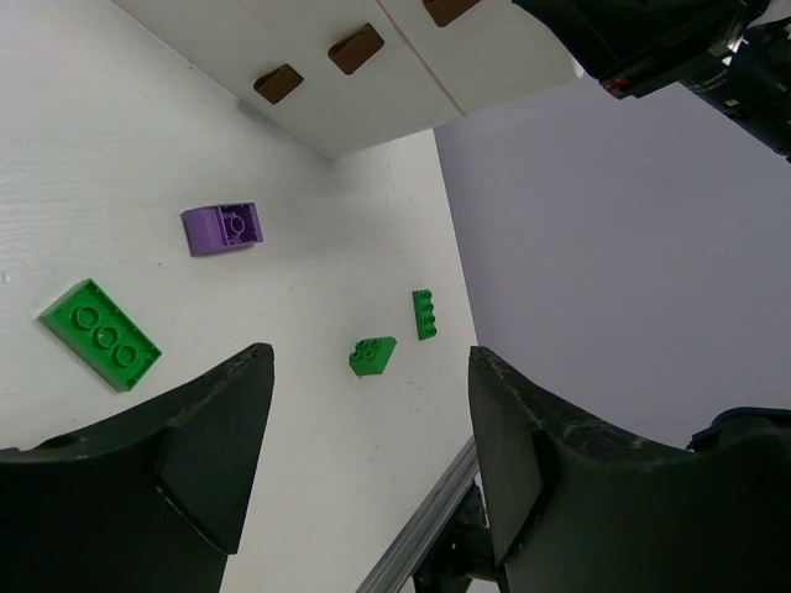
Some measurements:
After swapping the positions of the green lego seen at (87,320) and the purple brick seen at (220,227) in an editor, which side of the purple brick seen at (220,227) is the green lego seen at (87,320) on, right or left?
right
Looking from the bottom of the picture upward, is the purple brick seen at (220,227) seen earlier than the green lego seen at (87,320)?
no
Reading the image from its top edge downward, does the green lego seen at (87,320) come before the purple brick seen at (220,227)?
no
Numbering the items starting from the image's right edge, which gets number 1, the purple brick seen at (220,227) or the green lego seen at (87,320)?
the purple brick
